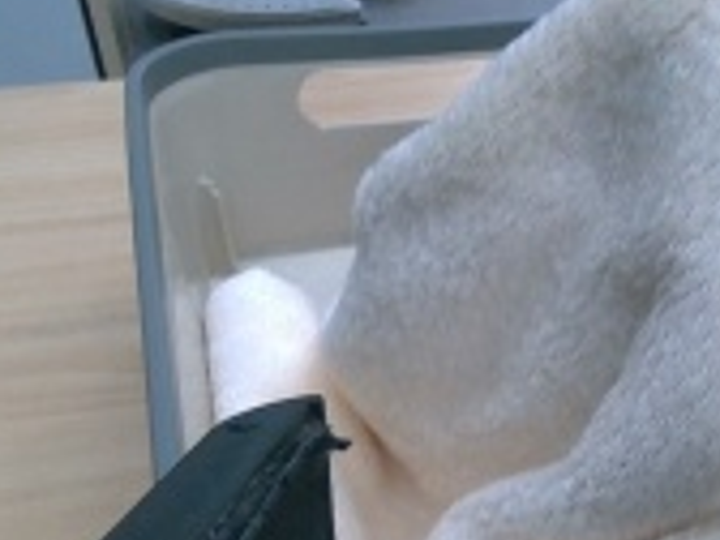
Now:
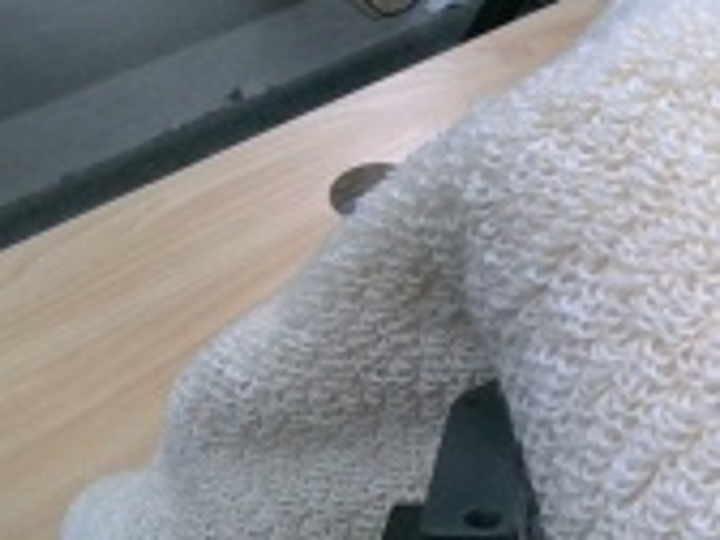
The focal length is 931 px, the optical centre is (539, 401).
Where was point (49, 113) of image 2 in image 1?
hidden
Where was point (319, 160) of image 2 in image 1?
out of view
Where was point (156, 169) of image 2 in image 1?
hidden
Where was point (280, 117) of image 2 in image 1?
hidden
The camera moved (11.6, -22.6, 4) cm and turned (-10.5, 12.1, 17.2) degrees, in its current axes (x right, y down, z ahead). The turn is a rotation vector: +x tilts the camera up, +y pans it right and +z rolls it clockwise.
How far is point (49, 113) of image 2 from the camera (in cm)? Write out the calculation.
Same point in image 1: hidden, so can't triangulate
Depth ~ 151.7 cm
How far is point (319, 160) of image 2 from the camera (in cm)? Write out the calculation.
Same point in image 1: out of view, so can't triangulate
Depth ~ 52.2 cm
